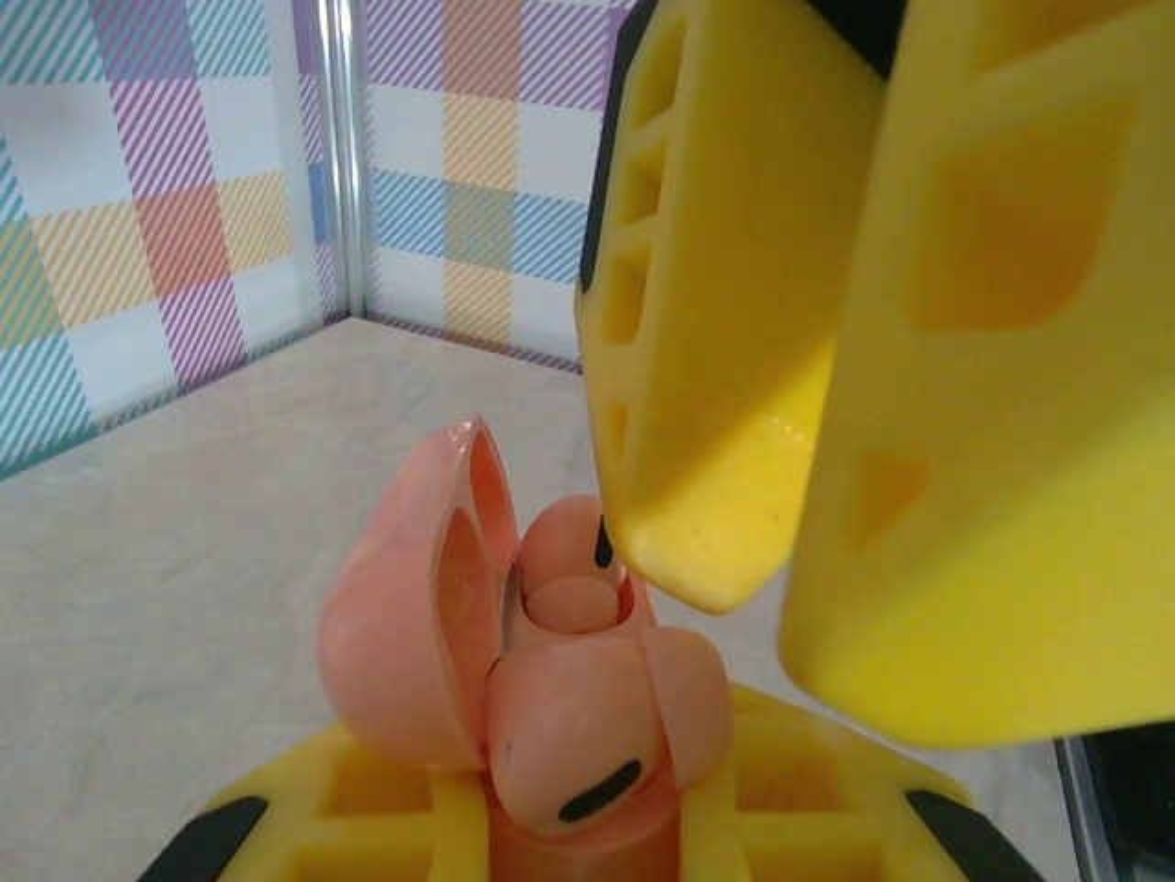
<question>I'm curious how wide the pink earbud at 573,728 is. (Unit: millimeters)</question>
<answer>Approx. 14 millimeters</answer>
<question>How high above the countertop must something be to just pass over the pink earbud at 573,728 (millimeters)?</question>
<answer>Approx. 273 millimeters</answer>
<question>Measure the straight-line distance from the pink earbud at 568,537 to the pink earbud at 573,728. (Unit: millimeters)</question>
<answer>Approx. 41 millimeters</answer>
